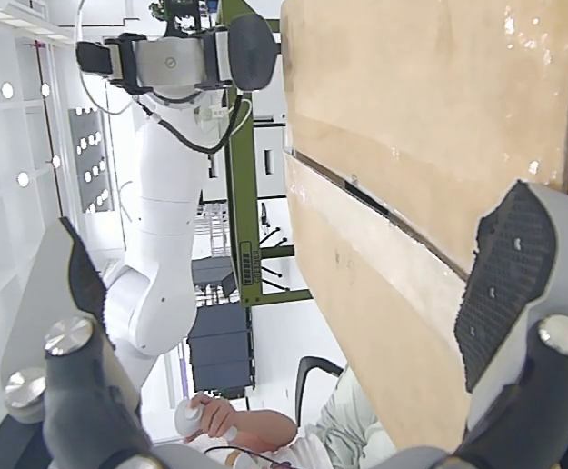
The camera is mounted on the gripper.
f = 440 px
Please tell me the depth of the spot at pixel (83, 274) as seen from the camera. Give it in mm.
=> 103 mm.
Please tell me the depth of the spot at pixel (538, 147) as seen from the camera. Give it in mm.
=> 92 mm.
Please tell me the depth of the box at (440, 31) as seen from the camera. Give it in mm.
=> 122 mm.
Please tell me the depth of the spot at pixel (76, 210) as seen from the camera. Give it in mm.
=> 6610 mm.
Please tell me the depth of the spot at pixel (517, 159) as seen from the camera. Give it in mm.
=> 100 mm.
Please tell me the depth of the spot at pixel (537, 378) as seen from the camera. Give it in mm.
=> 65 mm.
